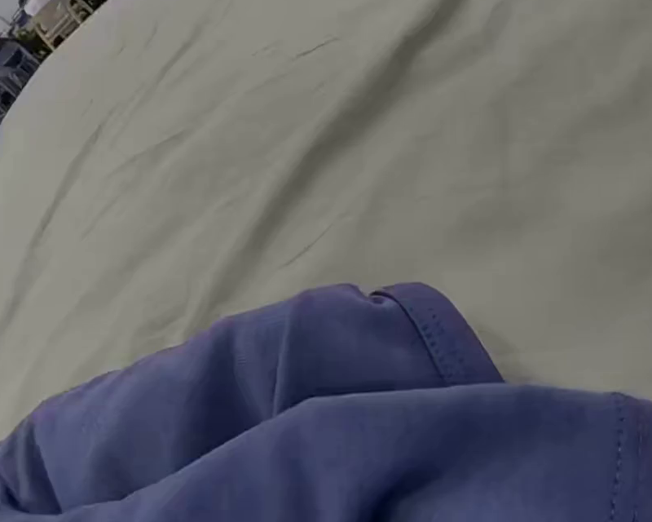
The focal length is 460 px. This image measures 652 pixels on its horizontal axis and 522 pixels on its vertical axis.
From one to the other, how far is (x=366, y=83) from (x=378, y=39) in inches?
1.53

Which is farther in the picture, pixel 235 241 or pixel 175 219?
pixel 175 219

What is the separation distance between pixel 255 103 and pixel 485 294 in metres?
0.178

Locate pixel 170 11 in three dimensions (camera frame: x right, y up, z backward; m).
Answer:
(-0.182, 0.322, -0.522)

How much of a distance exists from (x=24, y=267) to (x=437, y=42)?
34.1 centimetres

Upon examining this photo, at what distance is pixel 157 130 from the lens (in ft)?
1.012

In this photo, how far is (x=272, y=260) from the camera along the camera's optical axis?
0.172 meters

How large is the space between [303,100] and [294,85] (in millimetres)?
20

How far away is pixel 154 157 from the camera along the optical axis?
0.284 meters

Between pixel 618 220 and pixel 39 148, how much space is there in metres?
0.640

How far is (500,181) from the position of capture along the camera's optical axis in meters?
0.142

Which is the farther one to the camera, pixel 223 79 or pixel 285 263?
pixel 223 79

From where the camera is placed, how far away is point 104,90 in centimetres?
47.8

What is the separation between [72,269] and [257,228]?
0.160 m

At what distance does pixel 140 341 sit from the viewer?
19.1 cm

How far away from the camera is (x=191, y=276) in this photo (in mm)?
194

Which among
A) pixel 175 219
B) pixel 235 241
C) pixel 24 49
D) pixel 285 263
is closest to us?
pixel 285 263

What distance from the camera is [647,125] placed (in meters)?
0.127

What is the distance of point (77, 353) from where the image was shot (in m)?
0.218

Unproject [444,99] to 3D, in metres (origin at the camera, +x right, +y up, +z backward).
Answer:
(0.045, 0.065, -0.175)

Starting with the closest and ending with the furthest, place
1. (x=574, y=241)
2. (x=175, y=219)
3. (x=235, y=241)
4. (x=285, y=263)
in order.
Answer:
1. (x=574, y=241)
2. (x=285, y=263)
3. (x=235, y=241)
4. (x=175, y=219)

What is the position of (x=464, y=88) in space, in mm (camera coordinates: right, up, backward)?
(52, 70, -174)
